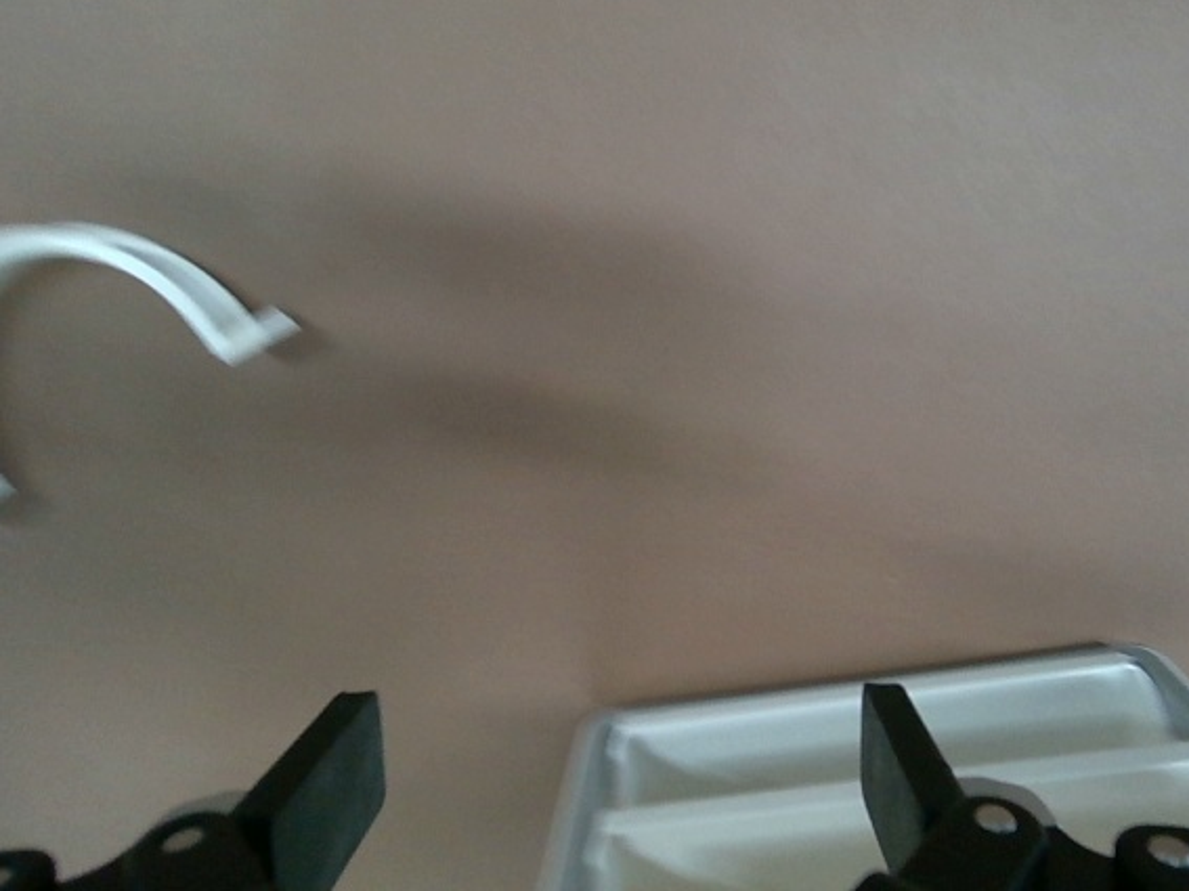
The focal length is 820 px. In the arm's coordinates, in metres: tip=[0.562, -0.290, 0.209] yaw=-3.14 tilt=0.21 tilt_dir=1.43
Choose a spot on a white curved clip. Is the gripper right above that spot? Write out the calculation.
White curved clip: pixel (235, 334)
Where the gripper would land: (668, 393)
Error right in the image ≈ -0.189 m
Error up in the image ≈ 0.034 m
Image right, in the arm's axes = (cos(yaw), sin(yaw)) = (cos(-3.14), sin(-3.14)) = (-1.000, -0.002)
Image up, in the arm's axes = (-sin(yaw), cos(yaw)) = (0.002, -1.000)
Move = error right × image right + error up × image up = -0.189 × (-1.000, -0.002) + 0.034 × (0.002, -1.000) = (0.189, -0.034) m
Goal = tip + move = (0.562, -0.290) + (0.189, -0.034) = (0.751, -0.324) m
Length of the move = √(0.189² + (-0.034)²) = 0.192 m
Lined up (within 0.02 m)? 0.192 ≥ 0.02, so no
